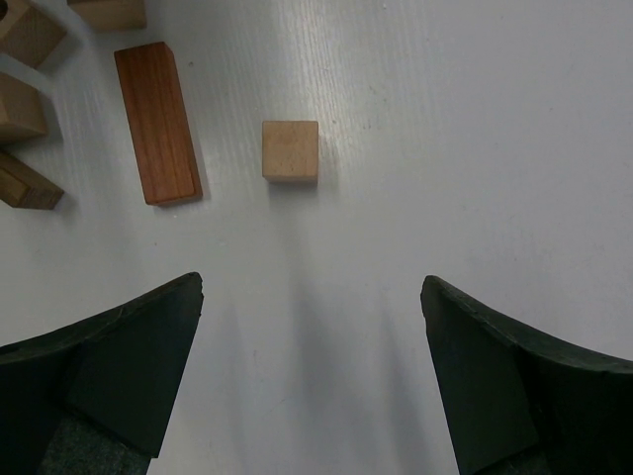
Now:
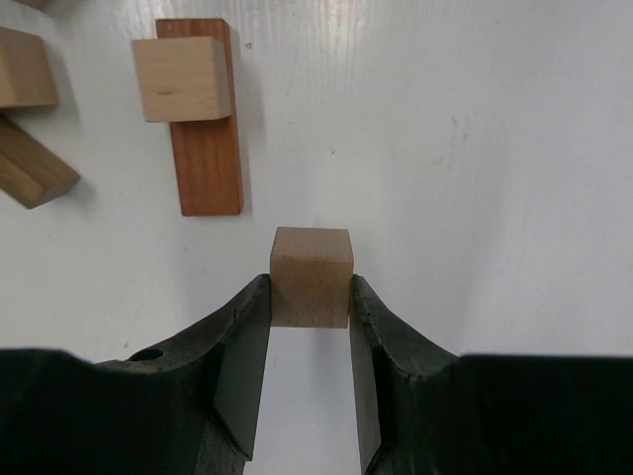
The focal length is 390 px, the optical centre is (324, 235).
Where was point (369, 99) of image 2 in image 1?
[293, 85]
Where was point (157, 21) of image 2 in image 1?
[115, 52]
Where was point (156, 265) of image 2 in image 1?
[131, 264]
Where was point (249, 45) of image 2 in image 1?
[191, 63]
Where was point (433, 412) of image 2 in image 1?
on the gripper
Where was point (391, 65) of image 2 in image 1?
[305, 56]
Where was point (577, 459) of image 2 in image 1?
on the gripper
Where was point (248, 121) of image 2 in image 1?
[197, 121]
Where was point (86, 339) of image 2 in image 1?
hidden
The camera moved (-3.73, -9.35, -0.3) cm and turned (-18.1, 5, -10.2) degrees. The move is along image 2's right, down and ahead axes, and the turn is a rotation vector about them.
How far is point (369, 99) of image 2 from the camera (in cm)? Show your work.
Same point in image 1: (293, 85)
Lens distortion: small
With the camera's turn undone = (293, 85) rotated by (18.1, -5, 10.2) degrees = (294, -92)
Shift in y = -92 − 99 = -191 px
Pixels from centre = -92 − 235 = -327 px
Depth = (focal length × move down − pixels from centre × move ahead) ÷ shift = (390 × (-9.35) − (-327) × (-0.3)) ÷ (-191) = (-3646.5 − 98.1) ÷ (-191) = -3744.6 ÷ (-191) = 19.6 cm
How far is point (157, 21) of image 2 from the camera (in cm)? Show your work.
Same point in image 1: (115, 52)
Lens distortion: small
With the camera's turn undone = (115, 52) rotated by (18.1, -5, 10.2) degrees = (65, -205)
Shift in y = -205 − 21 = -226 px
Pixels from centre = -205 − 235 = -440 px
Depth = (focal length × move down − pixels from centre × move ahead) ÷ shift = (390 × (-9.35) − (-440) × (-0.3)) ÷ (-226) = (-3646.5 − 132) ÷ (-226) = -3778.5 ÷ (-226) = 16.7 cm
